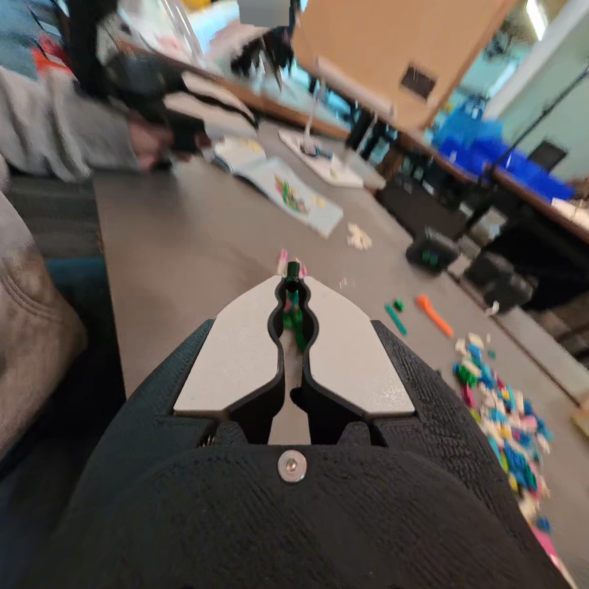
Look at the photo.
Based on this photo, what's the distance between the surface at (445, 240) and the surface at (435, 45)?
Estimated: 39.4 centimeters.

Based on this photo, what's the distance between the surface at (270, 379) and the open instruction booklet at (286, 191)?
Estimated: 43.7 centimeters.

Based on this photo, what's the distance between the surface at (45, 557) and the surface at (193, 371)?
Estimated: 4.1 centimeters.

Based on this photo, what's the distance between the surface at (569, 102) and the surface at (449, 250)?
Estimated: 383.7 centimeters.

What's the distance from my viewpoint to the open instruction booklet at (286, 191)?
Its depth is about 45.3 centimeters.

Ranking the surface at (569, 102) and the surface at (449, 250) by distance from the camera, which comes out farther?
The surface at (569, 102) is more distant.

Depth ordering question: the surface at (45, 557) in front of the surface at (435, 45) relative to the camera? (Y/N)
Y

